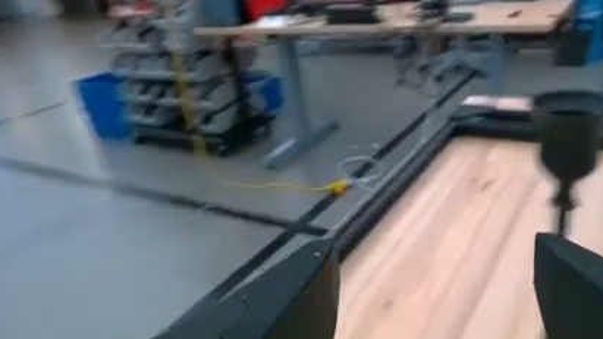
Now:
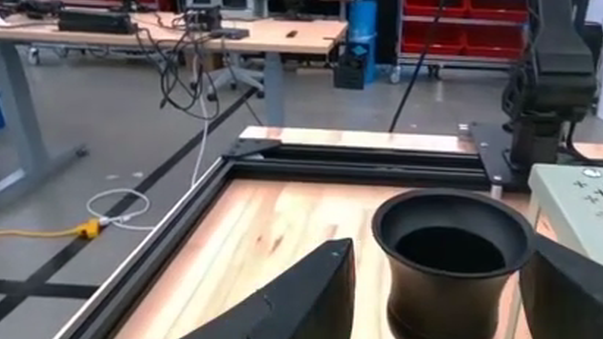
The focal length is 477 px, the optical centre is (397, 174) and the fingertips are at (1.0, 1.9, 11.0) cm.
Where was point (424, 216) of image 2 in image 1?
[561, 103]
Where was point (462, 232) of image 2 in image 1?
[582, 111]
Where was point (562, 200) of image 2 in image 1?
out of view
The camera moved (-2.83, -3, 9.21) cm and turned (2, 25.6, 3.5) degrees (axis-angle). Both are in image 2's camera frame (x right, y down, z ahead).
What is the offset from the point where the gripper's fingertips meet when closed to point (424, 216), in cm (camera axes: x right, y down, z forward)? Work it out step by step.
In image 1: (561, 103)
Lens distortion: small
With the camera's turn undone = (561, 103) rotated by (-2, -25.6, -3.5) degrees = (338, 120)
Disparity in y = 120 - 216 = -96 px
Pixels from centre = 120 - 174 = -54 px
Depth = (focal length * move down - pixels from centre * move ahead) / disparity = (477 * (-3) - (-54) * 9.21) / (-96) = (-1431 - (-497.34)) / (-96) = -933.66 / (-96) = 9.7 cm
Right of the camera = (x - centre x) * depth / focal length = (424 - 397) * 9.7 / 477 = 0.5 cm
Down from the camera = (y - centre y) * depth / focal length = (216 - 174) * 9.7 / 477 = 0.9 cm
Offset = (right, down, depth) - fingertips = (0.5, 0.9, 9.7) - (1.0, 1.9, 11.0) = (-0.5, -1.0, -1.3) cm
Is that point where the fingertips would close? maybe
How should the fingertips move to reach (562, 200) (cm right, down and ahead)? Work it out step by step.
In image 1: out of view, so can't triangulate
Estimated depth ≈ 21.8 cm
Right of the camera = (x - centre x) * depth / focal length = (562 - 397) * 21.8 / 477 = 7.5 cm
Down from the camera = (y - centre y) * depth / focal length = (200 - 174) * 21.8 / 477 = 1.2 cm
Offset = (right, down, depth) - fingertips = (7.5, 1.2, 21.8) - (1.0, 1.9, 11.0) = (6.5, -0.7, 10.8) cm
Is that point where the fingertips would close? no
